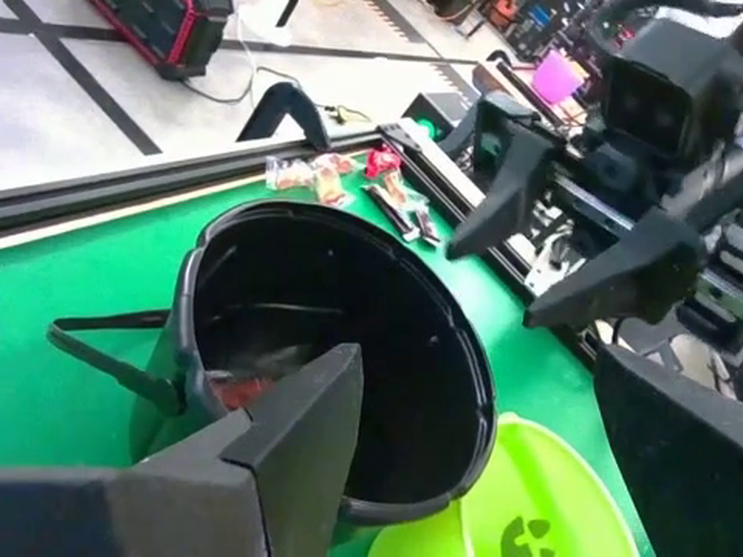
Where does the black bucket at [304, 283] sit, left or right, with respect to the gripper?
Answer:
Left
What's the approach distance from the fingertips to the black bucket? No need to be exact.
Answer:
21 centimetres
